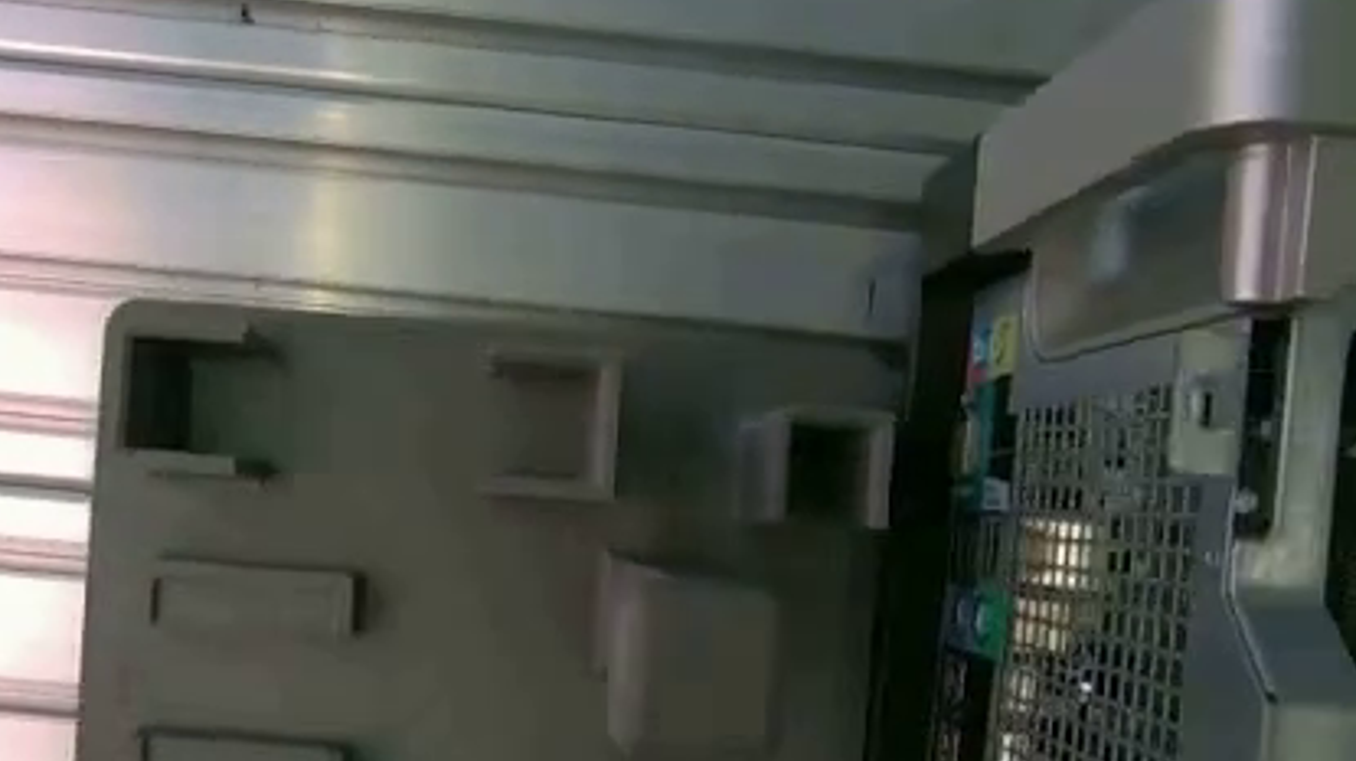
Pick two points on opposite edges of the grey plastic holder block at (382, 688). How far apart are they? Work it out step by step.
Physical span ≈ 21.5 cm
Edge pixels: (82, 669), (861, 719)
Apparent span = √((861 - 82)² + (719 - 669)²) = 781 px
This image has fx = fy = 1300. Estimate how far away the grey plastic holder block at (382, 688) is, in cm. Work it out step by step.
Distance from the camera = focal length × physical span / apparent span = 1300 × 21.5 / 781 = 35.8 cm
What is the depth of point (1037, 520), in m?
0.296
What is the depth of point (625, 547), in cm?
35.8
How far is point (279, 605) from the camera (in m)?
0.345
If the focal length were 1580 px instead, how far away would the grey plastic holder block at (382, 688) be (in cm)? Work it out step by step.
Distance from the camera = focal length × physical span / apparent span = 1580 × 21.5 / 781 = 43.5 cm
